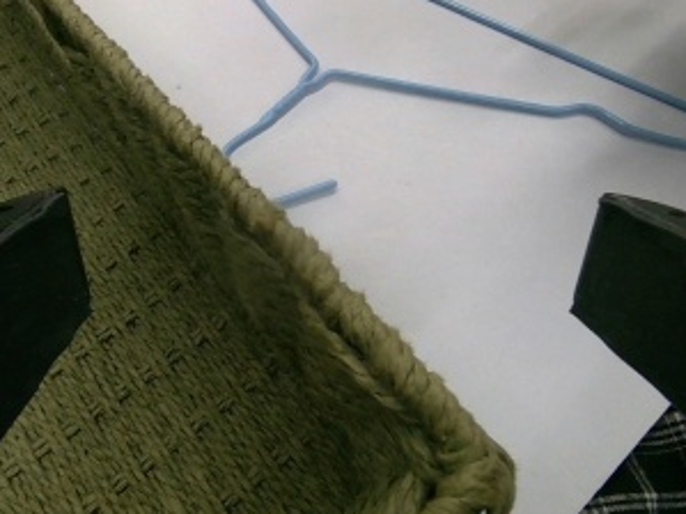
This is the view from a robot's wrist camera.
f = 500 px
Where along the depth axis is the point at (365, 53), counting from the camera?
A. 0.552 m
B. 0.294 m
B
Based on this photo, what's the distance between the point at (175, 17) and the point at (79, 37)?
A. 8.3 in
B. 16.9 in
A
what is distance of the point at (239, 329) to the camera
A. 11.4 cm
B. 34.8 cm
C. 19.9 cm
C
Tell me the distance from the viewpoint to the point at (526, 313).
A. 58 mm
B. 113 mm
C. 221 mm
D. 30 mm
C
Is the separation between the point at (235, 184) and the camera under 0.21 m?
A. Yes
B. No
A
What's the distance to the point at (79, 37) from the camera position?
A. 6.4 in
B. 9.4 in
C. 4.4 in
C
